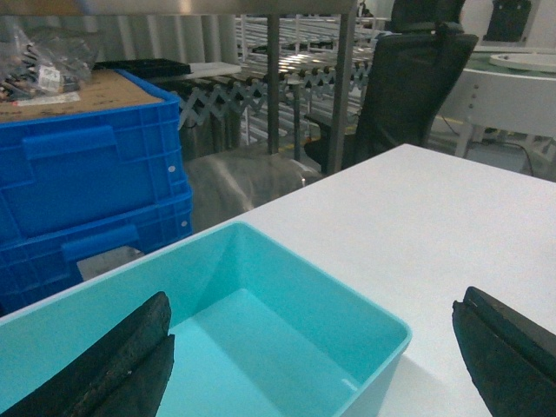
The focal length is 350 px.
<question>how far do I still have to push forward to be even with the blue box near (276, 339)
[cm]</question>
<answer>about 18.8 cm</answer>
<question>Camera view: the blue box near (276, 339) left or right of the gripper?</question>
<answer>left</answer>
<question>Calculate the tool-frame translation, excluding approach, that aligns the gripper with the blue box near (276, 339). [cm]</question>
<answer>left 1.7 cm, down 24.2 cm</answer>
